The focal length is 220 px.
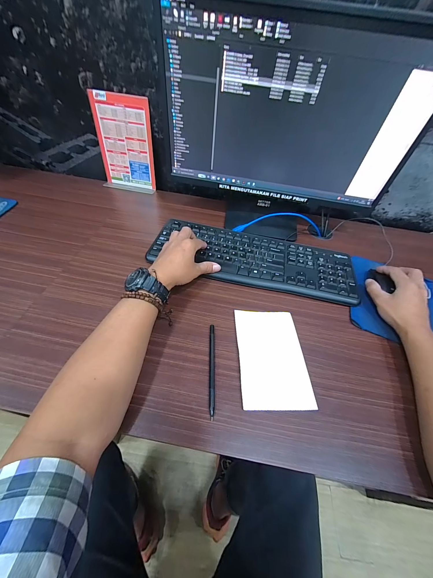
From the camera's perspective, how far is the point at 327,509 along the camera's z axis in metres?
0.80

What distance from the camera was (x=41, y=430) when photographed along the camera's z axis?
205 millimetres

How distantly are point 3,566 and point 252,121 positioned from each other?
2.064ft

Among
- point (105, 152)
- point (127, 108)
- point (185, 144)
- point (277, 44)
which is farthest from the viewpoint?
point (105, 152)

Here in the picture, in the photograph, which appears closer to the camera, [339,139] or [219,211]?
[339,139]

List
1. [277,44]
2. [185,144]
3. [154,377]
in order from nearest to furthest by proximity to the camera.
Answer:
1. [154,377]
2. [277,44]
3. [185,144]

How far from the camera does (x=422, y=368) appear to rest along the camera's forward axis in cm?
31.6

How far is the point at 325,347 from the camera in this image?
1.213ft

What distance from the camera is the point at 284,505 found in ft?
1.37

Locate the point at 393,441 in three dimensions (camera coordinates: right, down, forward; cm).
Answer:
(23.7, 20.3, 28.8)

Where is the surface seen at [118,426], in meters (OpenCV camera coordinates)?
(-0.119, 0.168, 0.264)

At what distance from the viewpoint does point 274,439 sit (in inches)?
11.10

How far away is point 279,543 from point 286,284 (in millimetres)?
468

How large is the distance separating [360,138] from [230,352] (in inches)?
18.63

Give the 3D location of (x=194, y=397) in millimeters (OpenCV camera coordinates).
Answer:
(-31, 152, 303)

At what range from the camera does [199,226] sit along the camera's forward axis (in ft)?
1.71

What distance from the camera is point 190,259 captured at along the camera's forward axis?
0.38m

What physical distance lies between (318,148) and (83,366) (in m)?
0.56

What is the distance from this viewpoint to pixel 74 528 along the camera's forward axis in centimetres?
17.7

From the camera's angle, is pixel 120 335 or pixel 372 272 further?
pixel 372 272

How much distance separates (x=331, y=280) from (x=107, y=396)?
43.1 cm

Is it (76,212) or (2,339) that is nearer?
(2,339)

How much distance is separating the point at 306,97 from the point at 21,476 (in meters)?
0.64
